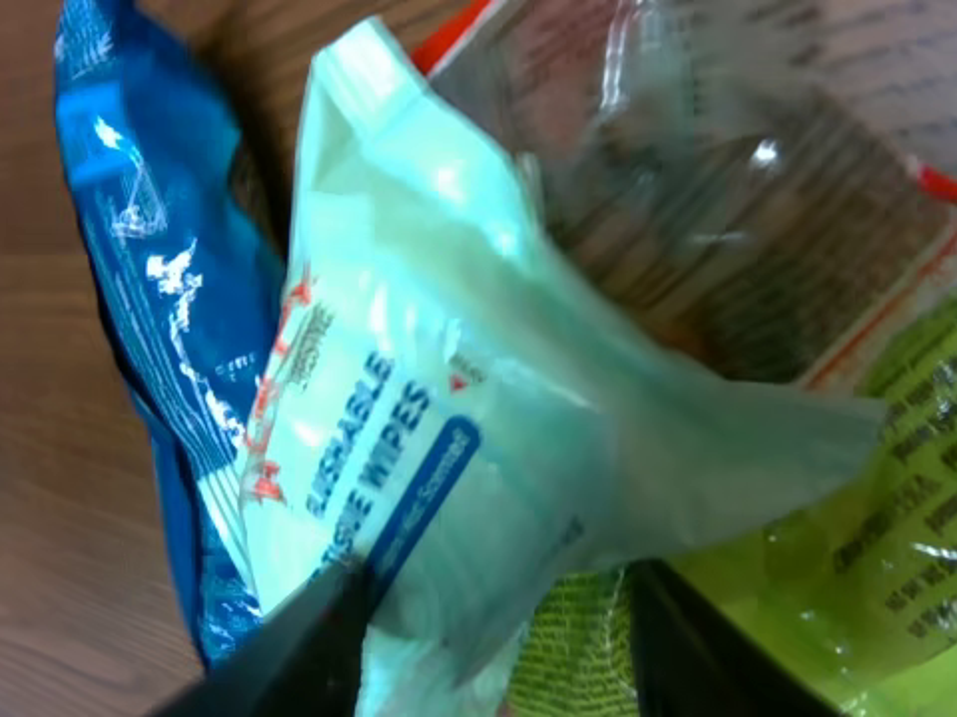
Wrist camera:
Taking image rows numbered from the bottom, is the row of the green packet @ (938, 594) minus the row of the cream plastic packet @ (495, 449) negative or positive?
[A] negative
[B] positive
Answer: [A] negative
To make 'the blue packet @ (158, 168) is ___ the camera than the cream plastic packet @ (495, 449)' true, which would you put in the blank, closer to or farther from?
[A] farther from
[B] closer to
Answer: [A] farther from
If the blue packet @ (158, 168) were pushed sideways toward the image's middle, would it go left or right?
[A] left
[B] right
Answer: [B] right
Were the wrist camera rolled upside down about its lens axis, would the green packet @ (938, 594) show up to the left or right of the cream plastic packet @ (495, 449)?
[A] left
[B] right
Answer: [A] left
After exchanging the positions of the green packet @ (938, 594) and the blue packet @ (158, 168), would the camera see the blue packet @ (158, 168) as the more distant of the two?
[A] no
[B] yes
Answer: [A] no
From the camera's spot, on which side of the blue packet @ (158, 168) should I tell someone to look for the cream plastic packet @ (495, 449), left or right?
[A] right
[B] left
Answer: [A] right
